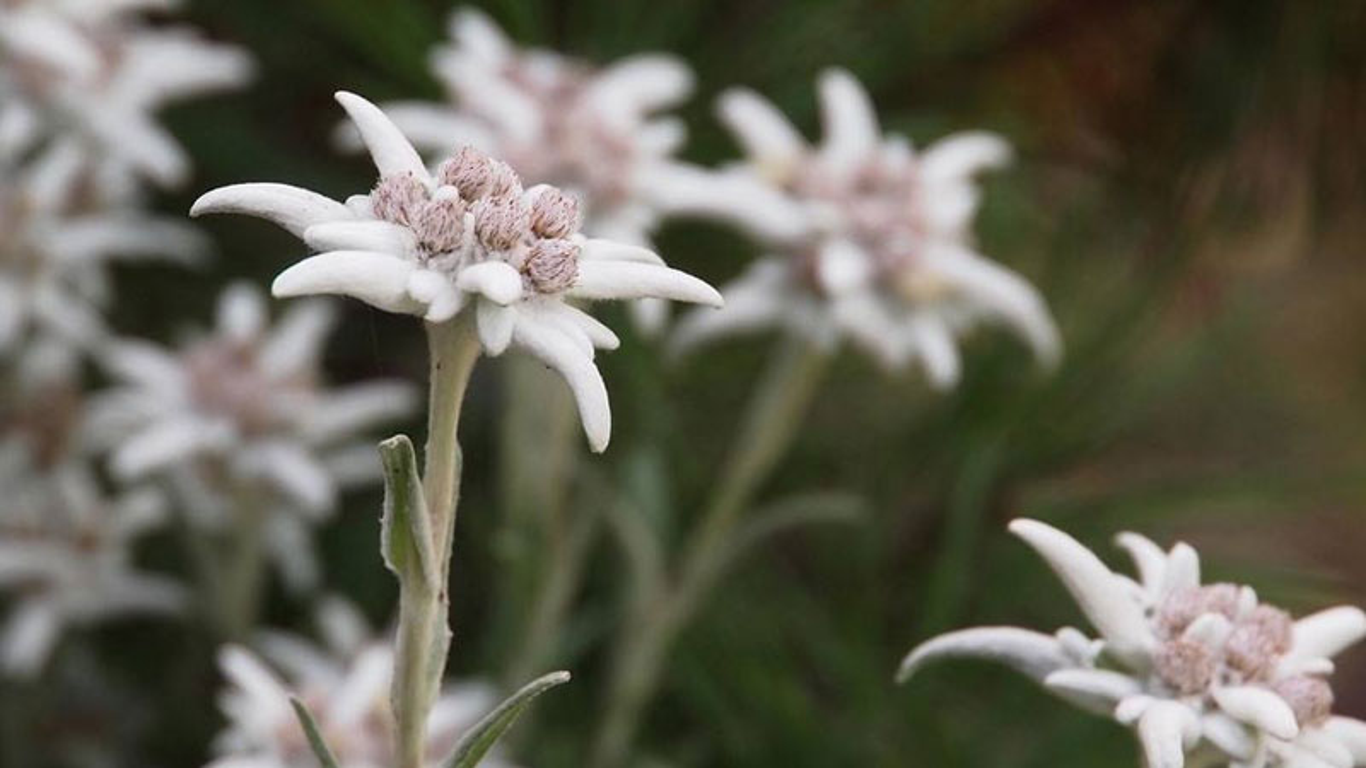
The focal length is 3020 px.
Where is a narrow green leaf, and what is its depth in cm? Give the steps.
Position in the image: (405, 514)
Opposite edges: (393, 437), (427, 587)
Apparent span = √((427 − 393)² + (587 − 437)²) = 154 px
Physical span ≈ 1.4 cm
Depth = focal length × physical span / apparent span = 3020 × 1.4 / 154 = 27.5 cm
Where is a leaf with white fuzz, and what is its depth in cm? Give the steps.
Position in the image: (991, 649)
Opposite edges: (907, 654), (1062, 651)
Apparent span = √((1062 − 907)² + (654 − 651)²) = 155 px
Physical span ≈ 1.5 cm
Depth = focal length × physical span / apparent span = 3020 × 1.5 / 155 = 29.2 cm
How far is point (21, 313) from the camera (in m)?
0.44
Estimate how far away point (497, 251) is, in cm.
27.8
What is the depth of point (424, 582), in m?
0.27
